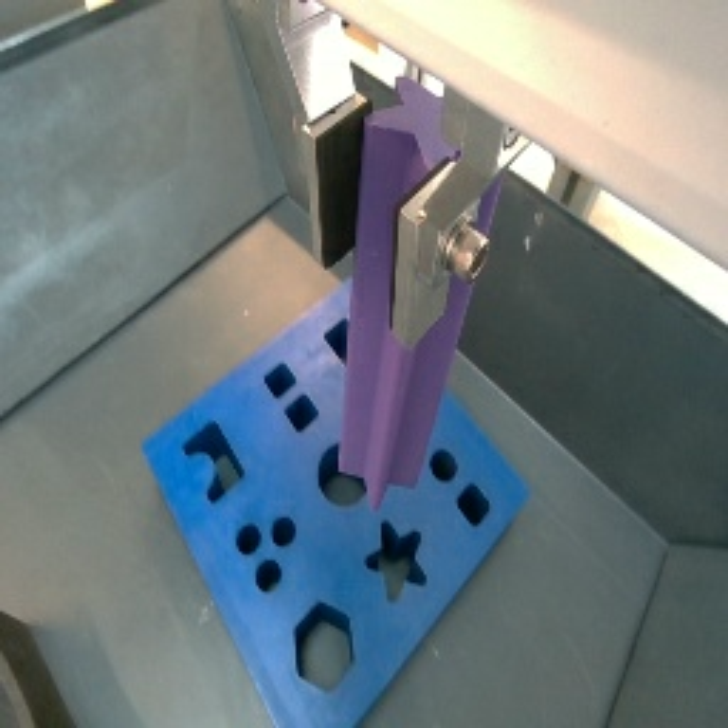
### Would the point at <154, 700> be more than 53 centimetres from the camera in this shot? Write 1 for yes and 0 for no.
0

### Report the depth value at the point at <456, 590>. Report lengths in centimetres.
In this image, the depth of the point at <456, 590> is roughly 32.4 centimetres.

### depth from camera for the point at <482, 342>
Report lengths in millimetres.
From the viewpoint of this photo, the point at <482, 342> is 457 millimetres away.

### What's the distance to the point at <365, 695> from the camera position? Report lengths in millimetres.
The camera sees the point at <365, 695> at a depth of 292 millimetres.

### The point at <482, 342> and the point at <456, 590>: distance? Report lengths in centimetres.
distance from the point at <482, 342> to the point at <456, 590> is roughly 20.1 centimetres

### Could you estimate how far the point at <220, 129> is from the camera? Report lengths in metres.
The camera is separated from the point at <220, 129> by 0.531 metres.

